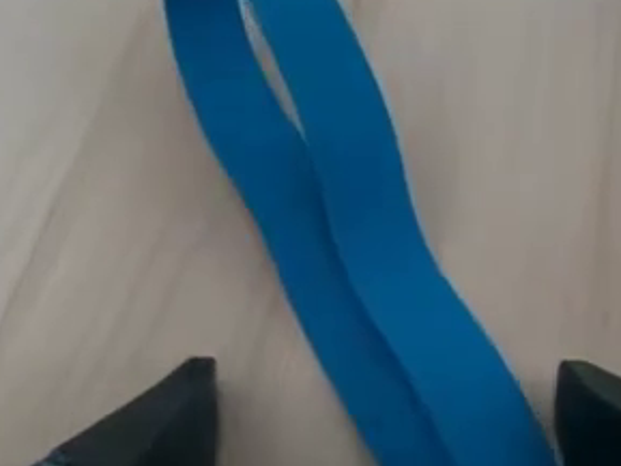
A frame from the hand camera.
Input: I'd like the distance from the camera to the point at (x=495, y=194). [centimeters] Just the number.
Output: 11.4
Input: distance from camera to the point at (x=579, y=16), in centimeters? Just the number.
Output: 13.0
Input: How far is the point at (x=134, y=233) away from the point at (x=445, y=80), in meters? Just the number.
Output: 0.059
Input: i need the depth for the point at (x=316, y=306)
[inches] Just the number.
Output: 3.9
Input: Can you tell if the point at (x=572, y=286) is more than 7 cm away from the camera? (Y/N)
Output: Y
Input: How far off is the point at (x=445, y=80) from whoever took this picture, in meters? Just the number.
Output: 0.123
